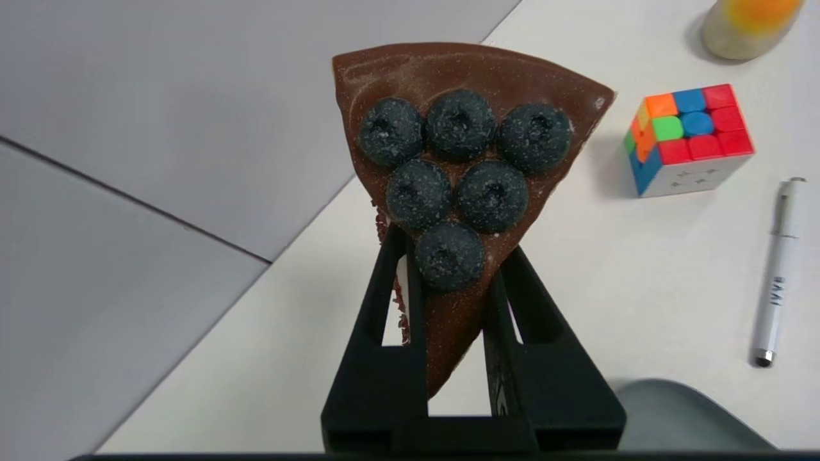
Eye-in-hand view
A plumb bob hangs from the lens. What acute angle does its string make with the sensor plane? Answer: ~66°
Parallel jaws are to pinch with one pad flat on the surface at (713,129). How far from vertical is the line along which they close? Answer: ~2°
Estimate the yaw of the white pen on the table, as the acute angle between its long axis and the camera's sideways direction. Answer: ~69°
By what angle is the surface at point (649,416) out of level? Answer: ~7°
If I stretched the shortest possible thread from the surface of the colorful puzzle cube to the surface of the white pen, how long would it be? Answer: ~4.0 cm
